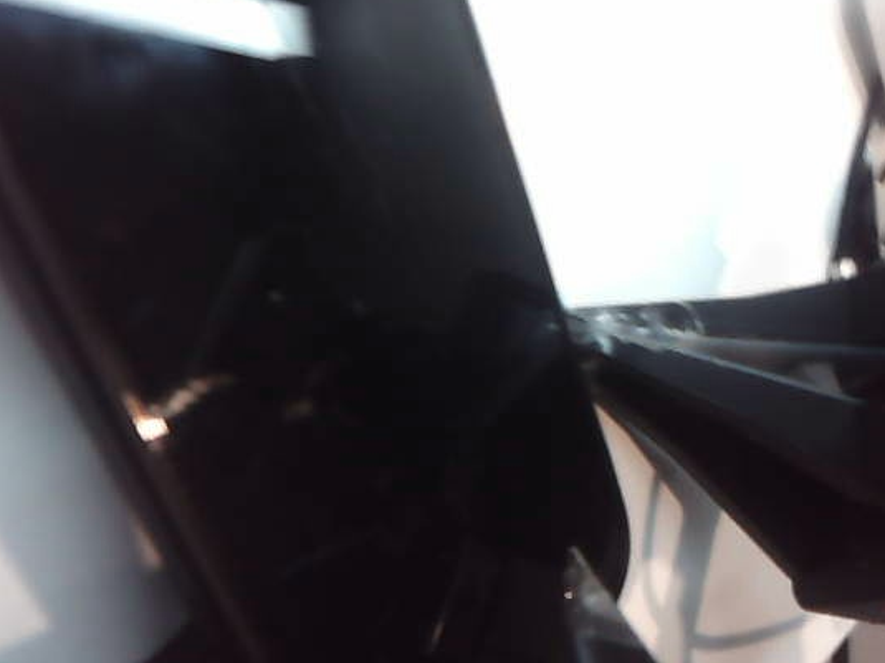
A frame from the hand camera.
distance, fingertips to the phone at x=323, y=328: 0.038 meters.
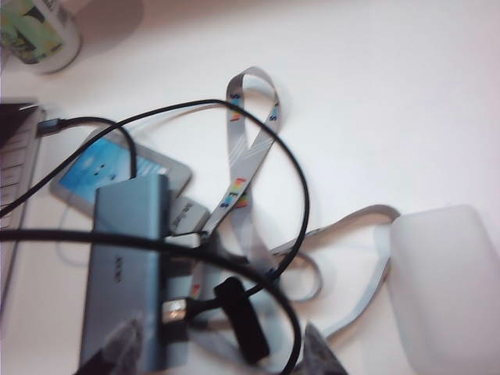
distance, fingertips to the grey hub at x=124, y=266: 0.147 meters.
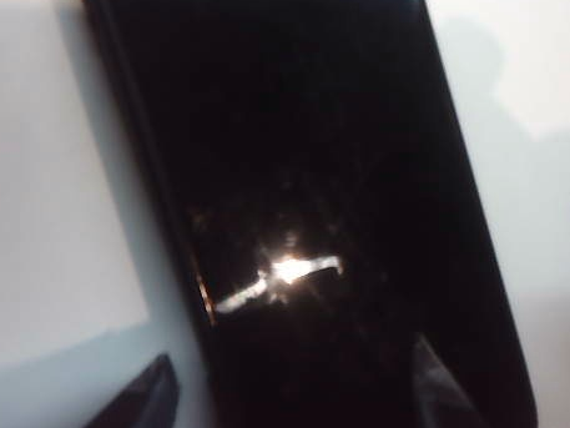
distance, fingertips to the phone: 0.040 meters.
